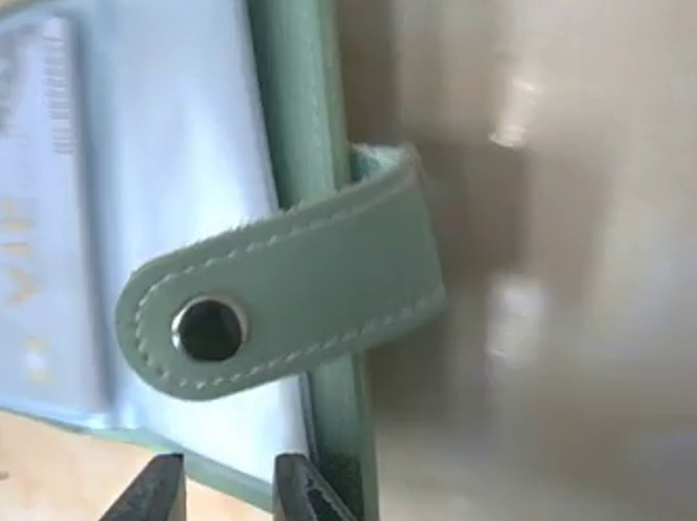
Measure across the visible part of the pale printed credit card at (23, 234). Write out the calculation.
Physical size: about 9.1 cm
Edge pixels: (3, 22), (41, 415)
Size in the image = sqrt((41 - 3)^2 + (415 - 22)^2) = 395 px
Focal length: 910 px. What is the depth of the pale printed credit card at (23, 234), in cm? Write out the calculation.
Depth = focal length * physical size / size in the image = 910 * 9.1 / 395 = 21.0 cm
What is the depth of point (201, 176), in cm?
15.1
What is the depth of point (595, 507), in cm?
13.1
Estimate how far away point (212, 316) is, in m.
0.12
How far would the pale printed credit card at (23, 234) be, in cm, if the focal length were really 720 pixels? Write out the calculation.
Depth = focal length * physical size / size in the image = 720 * 9.1 / 395 = 16.6 cm
